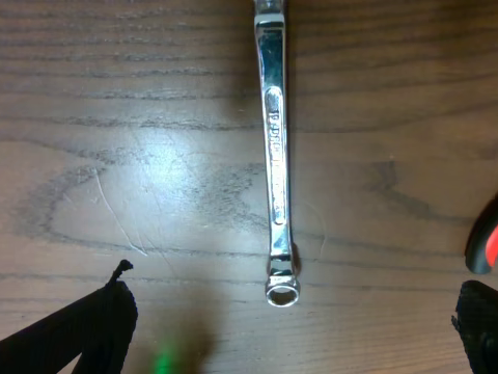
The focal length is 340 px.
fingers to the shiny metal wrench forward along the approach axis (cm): 6.6
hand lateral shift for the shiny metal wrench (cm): left 0.5
